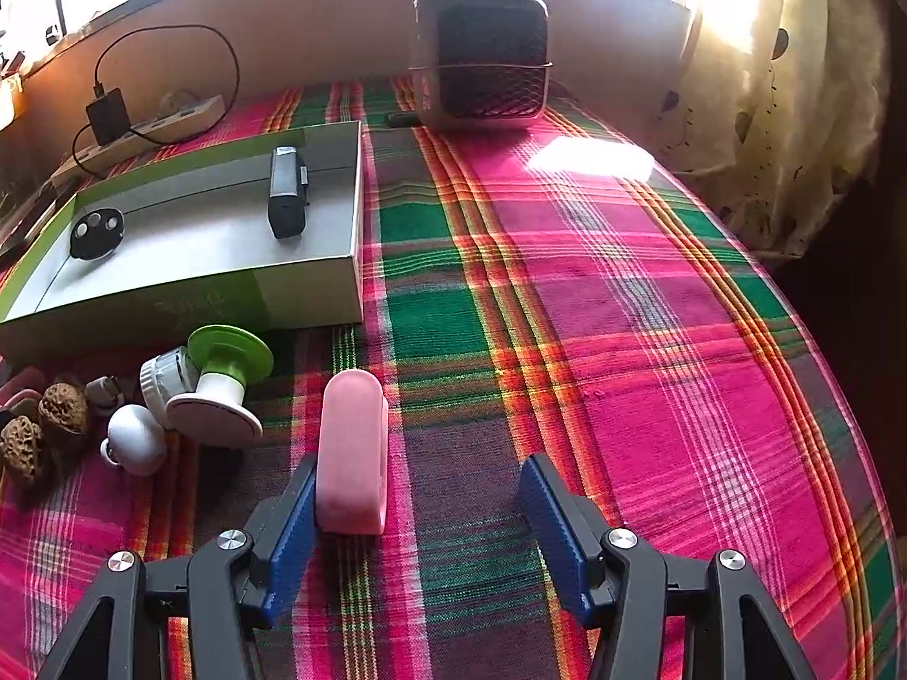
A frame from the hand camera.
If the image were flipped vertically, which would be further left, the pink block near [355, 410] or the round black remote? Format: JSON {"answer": "the round black remote"}
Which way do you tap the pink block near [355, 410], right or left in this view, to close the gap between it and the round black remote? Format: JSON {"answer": "left"}
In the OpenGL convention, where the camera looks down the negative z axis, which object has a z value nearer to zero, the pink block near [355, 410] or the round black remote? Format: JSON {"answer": "the pink block"}
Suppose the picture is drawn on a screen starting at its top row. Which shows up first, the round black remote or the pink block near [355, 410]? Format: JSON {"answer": "the round black remote"}
